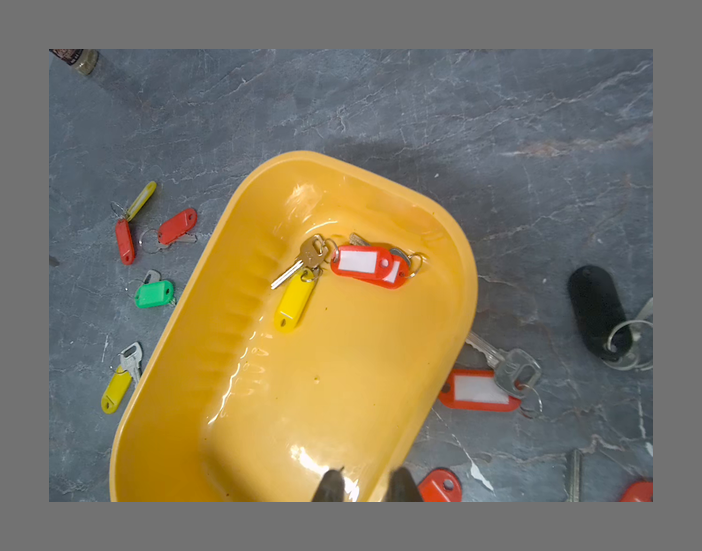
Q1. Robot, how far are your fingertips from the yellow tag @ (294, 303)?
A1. 162 mm

